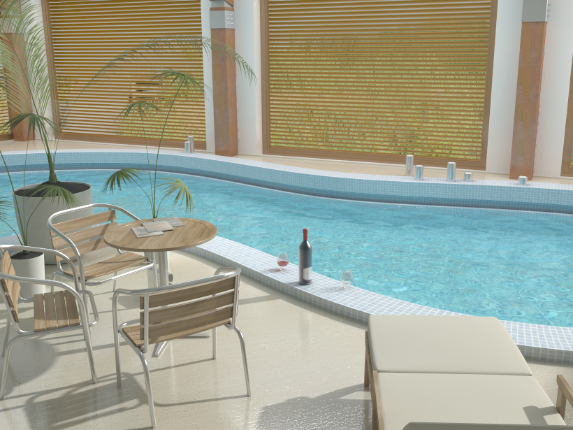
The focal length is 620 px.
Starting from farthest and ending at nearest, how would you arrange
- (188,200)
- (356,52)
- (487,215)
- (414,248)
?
(356,52), (487,215), (414,248), (188,200)

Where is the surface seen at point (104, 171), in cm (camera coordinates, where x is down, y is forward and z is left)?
(-78, 1113, 325)

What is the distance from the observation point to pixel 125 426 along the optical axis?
314 cm

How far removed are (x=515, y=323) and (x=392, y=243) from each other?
9.37ft

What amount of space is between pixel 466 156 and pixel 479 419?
1658 centimetres

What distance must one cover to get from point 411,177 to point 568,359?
17.0ft

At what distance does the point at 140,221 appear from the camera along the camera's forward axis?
4.17 meters

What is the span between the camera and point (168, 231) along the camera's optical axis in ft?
13.0

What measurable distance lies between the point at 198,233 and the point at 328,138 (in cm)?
726

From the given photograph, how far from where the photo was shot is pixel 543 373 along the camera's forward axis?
3601mm

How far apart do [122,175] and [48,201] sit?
64cm

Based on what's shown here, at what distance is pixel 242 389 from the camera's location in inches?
137

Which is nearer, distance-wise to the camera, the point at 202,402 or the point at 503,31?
the point at 202,402

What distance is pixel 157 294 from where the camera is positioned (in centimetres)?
306

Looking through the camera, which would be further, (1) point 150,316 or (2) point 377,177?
(2) point 377,177

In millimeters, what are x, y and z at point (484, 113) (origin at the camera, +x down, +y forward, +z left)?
(-1552, 9419, -3034)

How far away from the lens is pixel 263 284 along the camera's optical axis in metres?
5.02

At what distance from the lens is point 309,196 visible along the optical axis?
9.12 metres

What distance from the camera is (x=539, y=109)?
29.1ft

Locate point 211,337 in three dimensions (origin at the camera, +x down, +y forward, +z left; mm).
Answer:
(805, 4100, 494)

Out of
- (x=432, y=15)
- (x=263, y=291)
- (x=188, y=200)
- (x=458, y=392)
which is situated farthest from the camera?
(x=432, y=15)

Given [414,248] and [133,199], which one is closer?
[414,248]

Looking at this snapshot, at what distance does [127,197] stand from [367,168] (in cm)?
375
